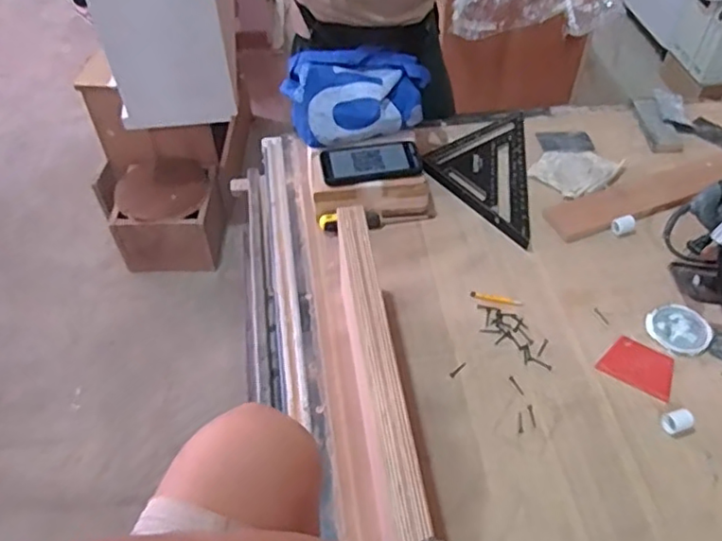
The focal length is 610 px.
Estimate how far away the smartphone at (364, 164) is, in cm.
110.1
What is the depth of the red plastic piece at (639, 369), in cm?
94.1
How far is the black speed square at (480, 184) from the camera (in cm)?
121.2
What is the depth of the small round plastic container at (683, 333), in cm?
97.9
